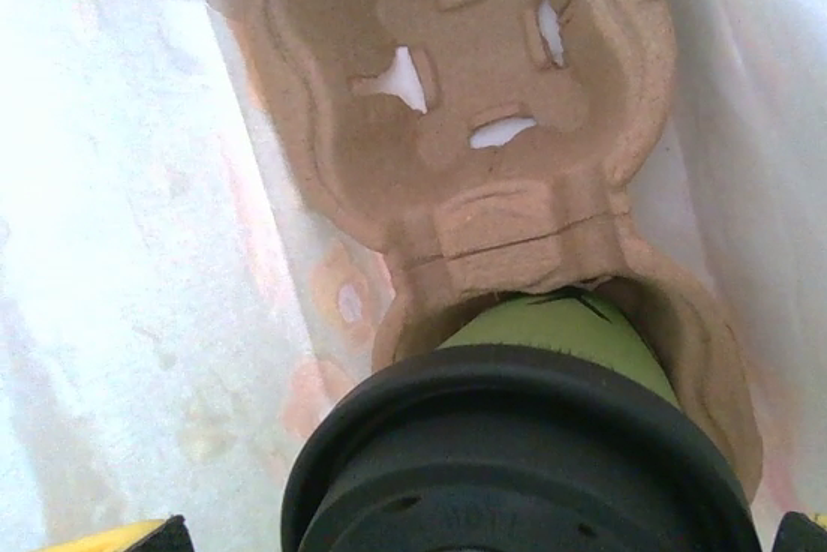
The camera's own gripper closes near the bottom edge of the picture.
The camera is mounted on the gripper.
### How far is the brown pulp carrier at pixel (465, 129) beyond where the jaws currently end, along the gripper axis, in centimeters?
13.8 cm along the approach axis.

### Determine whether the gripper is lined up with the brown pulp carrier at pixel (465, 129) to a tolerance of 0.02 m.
nope

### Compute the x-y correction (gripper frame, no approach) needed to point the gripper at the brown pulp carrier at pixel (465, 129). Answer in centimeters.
It's 0.5 cm to the left and 4.4 cm up.

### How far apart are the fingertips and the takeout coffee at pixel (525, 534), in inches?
roughly 0.3 in

